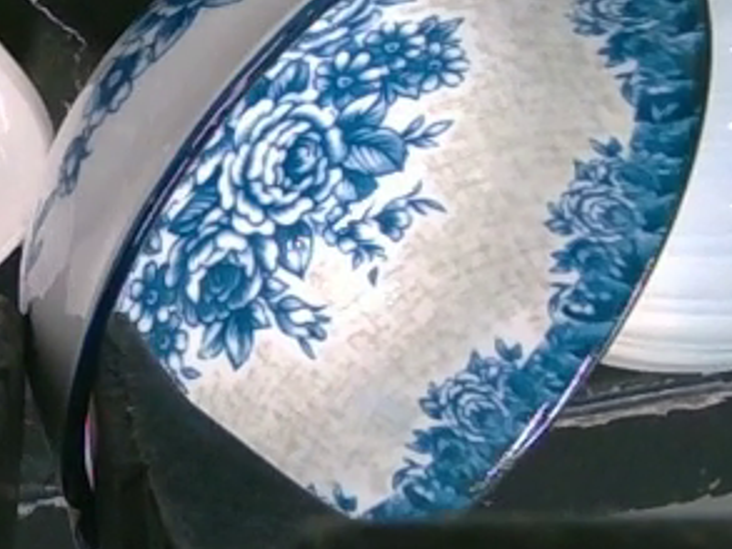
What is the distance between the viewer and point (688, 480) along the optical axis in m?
0.42

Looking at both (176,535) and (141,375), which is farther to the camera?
(141,375)

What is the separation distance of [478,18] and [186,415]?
10.0 centimetres

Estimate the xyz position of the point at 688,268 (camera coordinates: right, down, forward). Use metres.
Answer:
(0.054, -0.002, 0.210)

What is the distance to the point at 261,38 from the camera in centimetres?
12.0

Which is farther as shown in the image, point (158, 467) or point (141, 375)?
point (141, 375)

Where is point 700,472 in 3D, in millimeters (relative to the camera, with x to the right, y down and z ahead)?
(111, 68, 425)

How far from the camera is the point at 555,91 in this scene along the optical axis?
0.625 feet

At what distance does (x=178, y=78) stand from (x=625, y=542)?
0.10m

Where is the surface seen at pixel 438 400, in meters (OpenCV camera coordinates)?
(0.011, 0.022, 0.204)

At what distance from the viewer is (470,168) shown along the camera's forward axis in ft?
0.64

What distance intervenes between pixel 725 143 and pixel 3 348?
0.13 m

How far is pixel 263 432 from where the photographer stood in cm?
18.6

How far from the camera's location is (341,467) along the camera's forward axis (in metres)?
0.19

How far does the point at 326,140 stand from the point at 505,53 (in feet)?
0.10

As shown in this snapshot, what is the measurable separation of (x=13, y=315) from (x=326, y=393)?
0.07 meters

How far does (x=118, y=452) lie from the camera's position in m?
0.10

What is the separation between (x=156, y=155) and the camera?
0.12 meters

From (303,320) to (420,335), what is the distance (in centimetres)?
2.3

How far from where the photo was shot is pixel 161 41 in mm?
133
